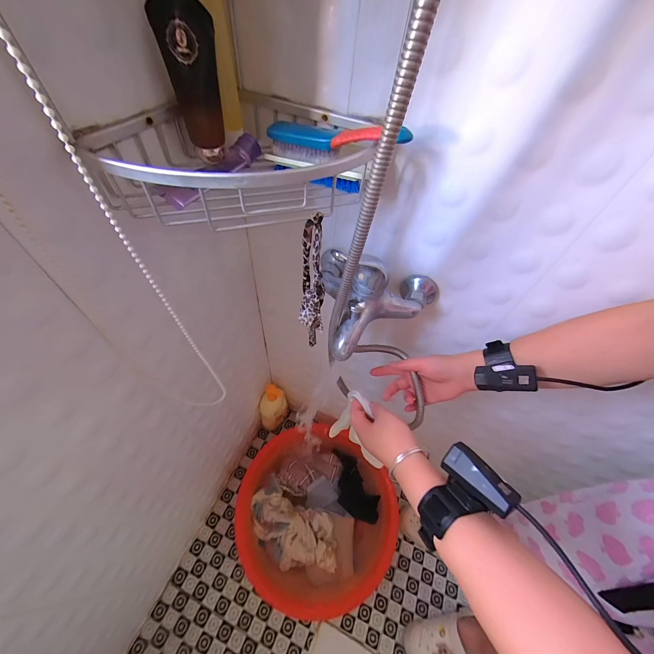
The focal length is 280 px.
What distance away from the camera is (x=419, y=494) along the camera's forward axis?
0.974 feet

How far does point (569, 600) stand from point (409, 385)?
0.960ft

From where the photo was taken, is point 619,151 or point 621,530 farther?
point 621,530

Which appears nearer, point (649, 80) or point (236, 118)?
point (649, 80)

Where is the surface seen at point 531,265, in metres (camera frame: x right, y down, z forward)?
(0.262, -0.078, 0.356)

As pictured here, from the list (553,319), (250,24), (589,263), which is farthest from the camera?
(553,319)

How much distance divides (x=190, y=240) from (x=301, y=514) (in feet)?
2.552

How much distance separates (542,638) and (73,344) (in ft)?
1.583

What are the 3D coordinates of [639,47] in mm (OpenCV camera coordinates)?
(243, -218, 217)

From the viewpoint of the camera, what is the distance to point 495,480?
0.269m

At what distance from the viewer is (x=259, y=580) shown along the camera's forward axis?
0.688m

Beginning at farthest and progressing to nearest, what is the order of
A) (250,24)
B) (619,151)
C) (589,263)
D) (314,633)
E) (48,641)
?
1. (314,633)
2. (48,641)
3. (589,263)
4. (250,24)
5. (619,151)

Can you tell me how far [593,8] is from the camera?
216mm

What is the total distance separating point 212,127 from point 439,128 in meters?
0.250

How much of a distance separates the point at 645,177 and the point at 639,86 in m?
0.078

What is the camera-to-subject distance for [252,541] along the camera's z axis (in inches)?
30.05

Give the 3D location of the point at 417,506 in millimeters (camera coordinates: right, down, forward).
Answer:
(95, 188, 291)

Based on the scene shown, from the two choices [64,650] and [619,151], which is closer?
[619,151]

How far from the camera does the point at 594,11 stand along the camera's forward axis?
0.712 ft

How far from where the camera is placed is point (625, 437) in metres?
0.484

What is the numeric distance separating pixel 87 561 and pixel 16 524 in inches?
7.90

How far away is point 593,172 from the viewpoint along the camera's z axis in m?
0.272

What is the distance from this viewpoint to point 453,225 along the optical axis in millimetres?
364
